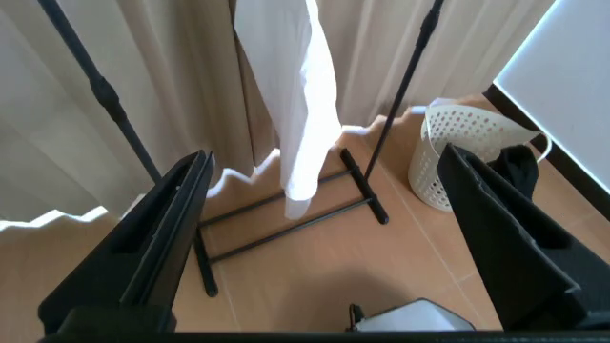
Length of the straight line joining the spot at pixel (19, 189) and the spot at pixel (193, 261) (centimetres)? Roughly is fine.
Roughly 61 cm in a straight line.
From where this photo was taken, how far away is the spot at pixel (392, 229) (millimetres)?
Its depth is about 1322 mm.
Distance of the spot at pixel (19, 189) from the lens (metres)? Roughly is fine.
Somewhere near 1.02 m.
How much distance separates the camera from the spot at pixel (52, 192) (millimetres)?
Depth: 1088 mm.
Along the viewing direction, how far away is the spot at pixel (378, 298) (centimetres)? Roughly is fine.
The spot at pixel (378, 298) sits about 117 cm away.
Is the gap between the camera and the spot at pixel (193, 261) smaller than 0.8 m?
no
